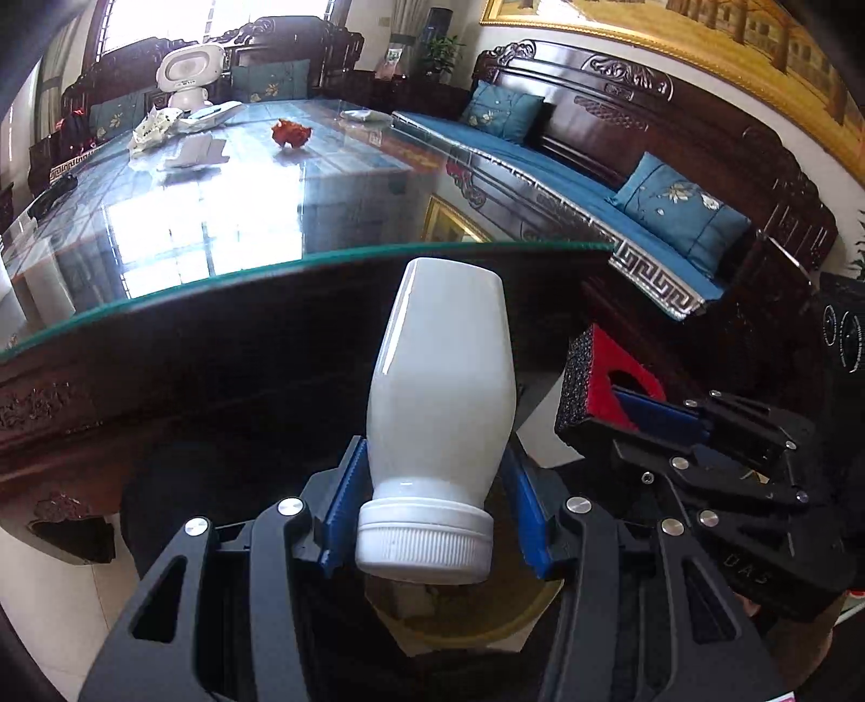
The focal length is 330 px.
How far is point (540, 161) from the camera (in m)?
1.202
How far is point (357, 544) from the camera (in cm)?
7.7
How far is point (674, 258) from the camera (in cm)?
75.7
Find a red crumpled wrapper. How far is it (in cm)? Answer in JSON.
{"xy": [291, 133], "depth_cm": 35.2}
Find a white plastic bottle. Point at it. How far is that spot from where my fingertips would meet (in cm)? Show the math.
Where the fingertips would meet: pixel (433, 446), depth ≈ 13.1 cm
White plastic bottle: pixel (444, 395), depth ≈ 9.8 cm
Ahead = object depth - fingertip depth = 9.8 - 13.1 = -3.3 cm
Right of the fingertips ≈ 0.3 cm
Down from the fingertips ≈ -2.4 cm
Total distance = √(ahead² + right² + down²) = √((-3.3)² + 0.3² + (-2.4)²) = 4.1 cm
